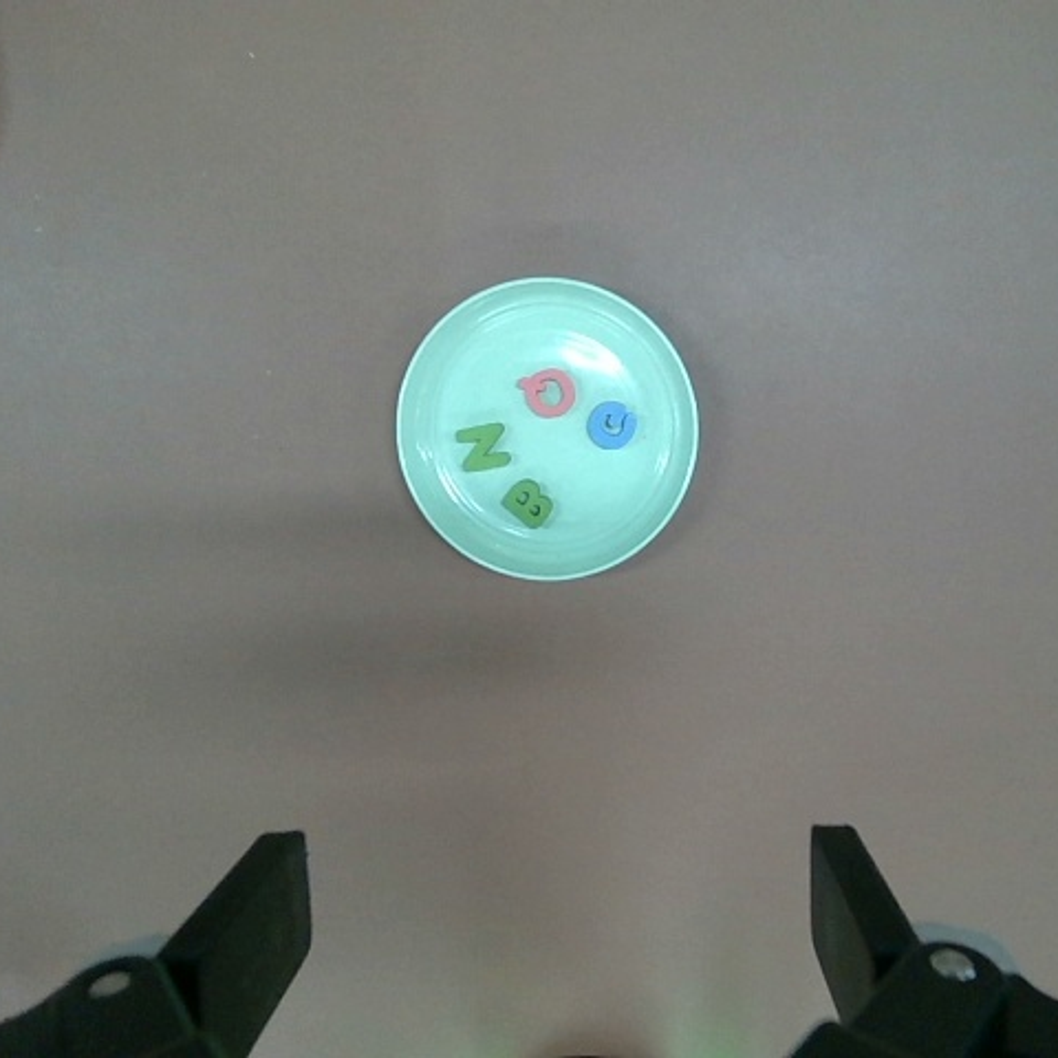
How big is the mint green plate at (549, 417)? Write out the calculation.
True size ≈ 19.7 cm
Edge pixels: (547, 278), (547, 578)
Apparent size = 578 − 278 = 300 px
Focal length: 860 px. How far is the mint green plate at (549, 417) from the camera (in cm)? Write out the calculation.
Distance from the camera = focal length × true size / apparent size = 860 × 19.7 / 300 = 56.5 cm
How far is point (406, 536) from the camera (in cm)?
59.6
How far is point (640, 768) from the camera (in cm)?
62.4
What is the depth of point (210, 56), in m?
0.543
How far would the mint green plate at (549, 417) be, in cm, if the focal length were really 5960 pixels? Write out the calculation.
Distance from the camera = focal length × true size / apparent size = 5960 × 19.7 / 300 = 391.4 cm
